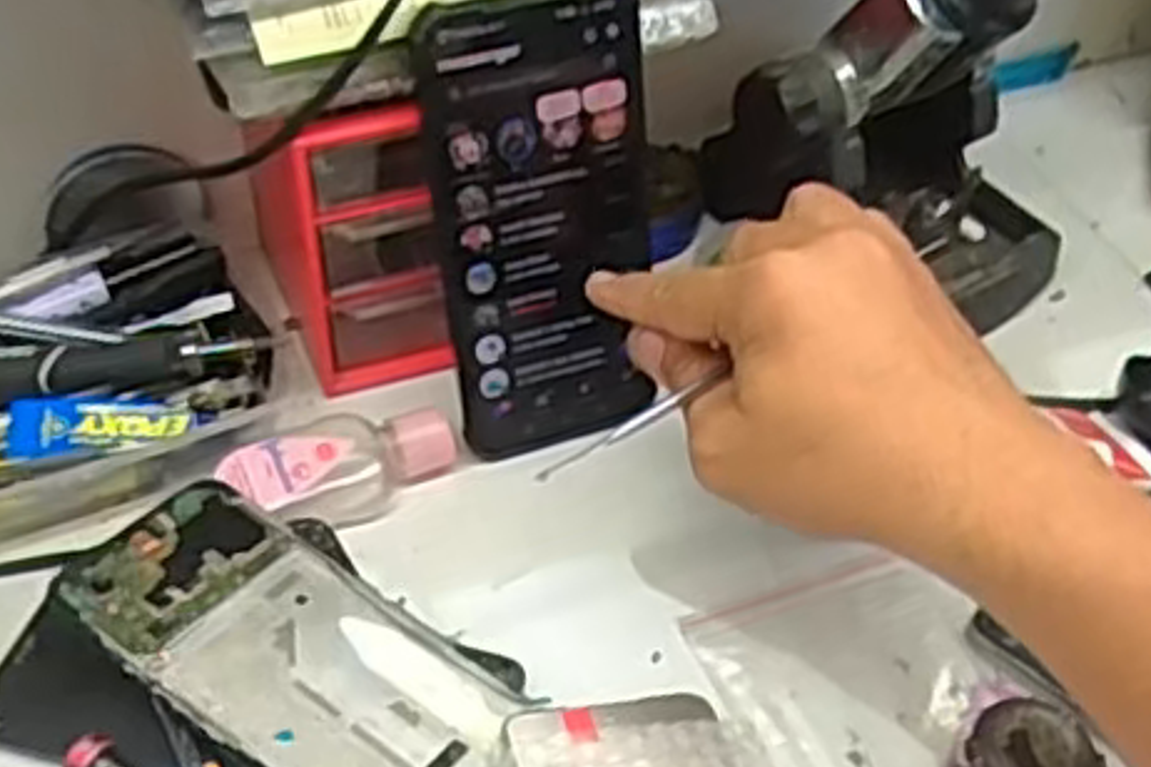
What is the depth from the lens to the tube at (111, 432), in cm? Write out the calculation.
Edge pixels: (6, 432), (195, 419)
Real size across the line of sight ≈ 6.8 cm
Apparent size = sqrt((195 - 6)^2 + (432 - 419)^2) = 189 px
Focal length ≈ 1420 px
Distance from the camera = focal length * real size / apparent size = 1420 * 6.8 / 189 = 51.1 cm
